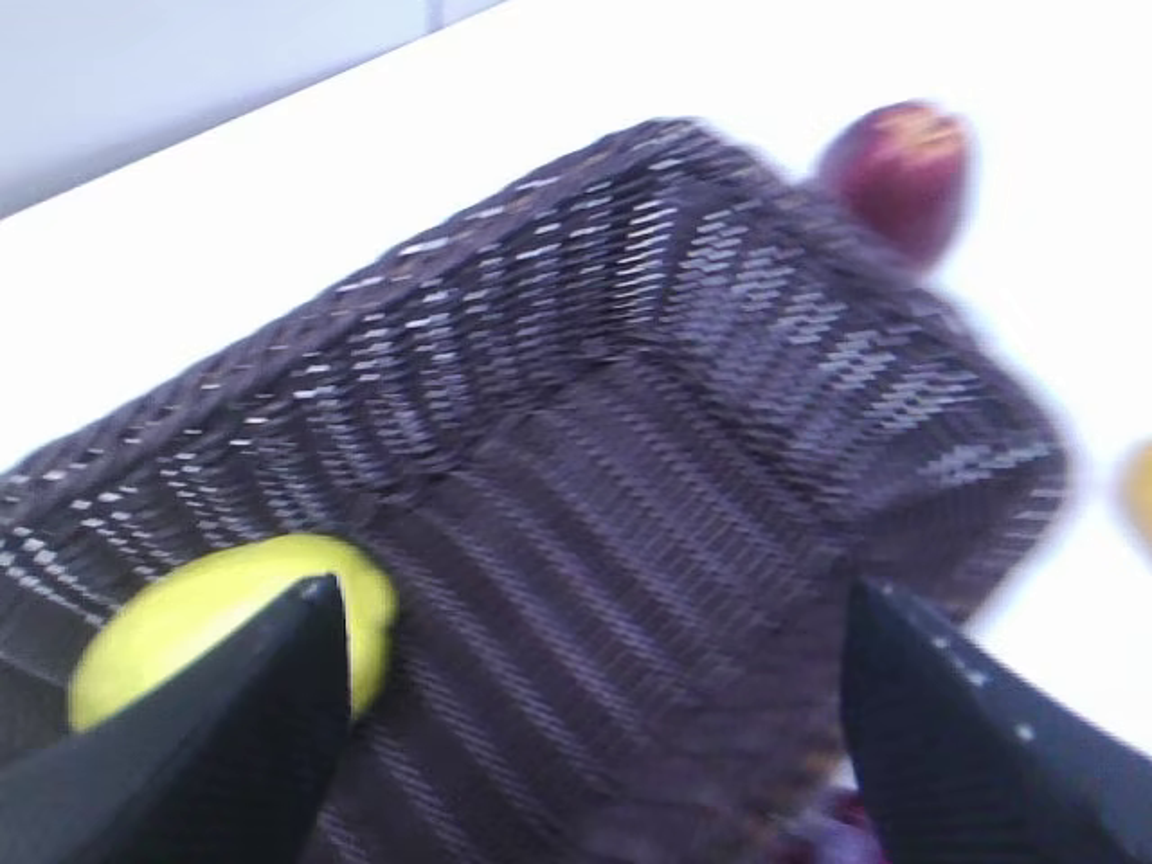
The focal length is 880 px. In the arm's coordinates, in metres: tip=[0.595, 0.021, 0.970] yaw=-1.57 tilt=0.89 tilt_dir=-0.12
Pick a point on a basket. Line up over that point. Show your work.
Basket: at (720, 414)
Going straight down, the gripper lands at: (491, 806)
Gap right in the picture ≈ 0.088 m
Gap up in the picture ≈ 0.157 m
Picture right, in the arm's axes = (cos(yaw), sin(yaw)) = (cos(-1.57), sin(-1.57)) = (0.001, -1.000)
Picture up, in the arm's axes = (-sin(yaw), cos(yaw)) = (1.000, 0.001)
Move = gap right * picture right + gap up * picture up = 0.088 * (0.001, -1.000) + 0.157 * (1.000, 0.001) = (0.157, -0.088) m
Goal = tip + move = (0.595, 0.021) + (0.157, -0.088) = (0.752, -0.067) m
Distance to move = sqrt(0.157^2 + (-0.088)^2) = 0.180 m
Lined up before the move (within 0.02 m)? 0.180 >= 0.02, so no
